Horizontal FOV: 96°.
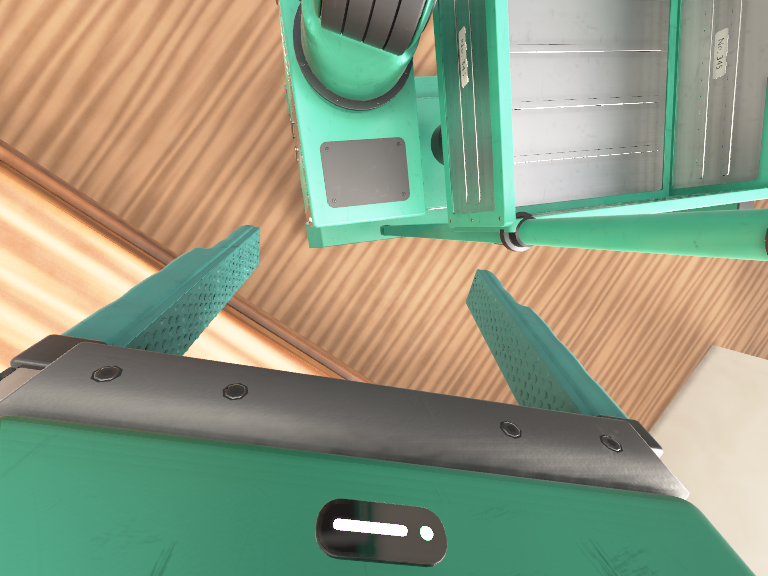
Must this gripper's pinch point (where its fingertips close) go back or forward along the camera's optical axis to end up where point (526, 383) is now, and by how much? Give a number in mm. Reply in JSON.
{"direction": "back", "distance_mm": 72}

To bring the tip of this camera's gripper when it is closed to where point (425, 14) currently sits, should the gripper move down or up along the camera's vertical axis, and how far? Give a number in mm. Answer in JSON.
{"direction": "up", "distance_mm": 271}

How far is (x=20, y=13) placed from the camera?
3.369ft

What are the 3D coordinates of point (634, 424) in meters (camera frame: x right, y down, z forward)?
(0.073, 0.040, 0.101)

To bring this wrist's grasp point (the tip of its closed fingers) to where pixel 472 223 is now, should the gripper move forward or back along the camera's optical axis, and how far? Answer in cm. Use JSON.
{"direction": "forward", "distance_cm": 29.3}

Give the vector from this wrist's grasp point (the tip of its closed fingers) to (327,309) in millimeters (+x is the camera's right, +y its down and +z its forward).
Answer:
(-220, 100, 1189)

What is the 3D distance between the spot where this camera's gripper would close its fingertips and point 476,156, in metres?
0.33

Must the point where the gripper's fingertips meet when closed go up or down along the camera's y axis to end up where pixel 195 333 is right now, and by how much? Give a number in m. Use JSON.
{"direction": "down", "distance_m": 0.030}

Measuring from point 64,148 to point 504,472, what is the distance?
1.55 meters

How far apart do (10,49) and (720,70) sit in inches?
69.77

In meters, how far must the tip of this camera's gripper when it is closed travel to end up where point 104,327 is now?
0.14

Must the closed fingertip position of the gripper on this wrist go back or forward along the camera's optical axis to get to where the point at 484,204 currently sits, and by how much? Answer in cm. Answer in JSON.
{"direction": "forward", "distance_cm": 25.9}

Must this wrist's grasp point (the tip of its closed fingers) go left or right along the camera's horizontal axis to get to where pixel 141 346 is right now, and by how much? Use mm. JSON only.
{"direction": "left", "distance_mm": 59}

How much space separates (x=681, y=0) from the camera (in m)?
0.59

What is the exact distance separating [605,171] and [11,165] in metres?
0.89

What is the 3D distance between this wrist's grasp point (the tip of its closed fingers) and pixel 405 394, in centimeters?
13.5

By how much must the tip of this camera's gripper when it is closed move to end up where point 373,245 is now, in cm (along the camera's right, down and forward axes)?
(-3.4, -16.0, 119.3)

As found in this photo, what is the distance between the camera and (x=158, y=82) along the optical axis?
1.14 metres

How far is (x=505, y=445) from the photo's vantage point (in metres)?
0.07

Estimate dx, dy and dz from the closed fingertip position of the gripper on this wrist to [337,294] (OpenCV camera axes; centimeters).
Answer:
(-18.0, 3.9, 118.9)
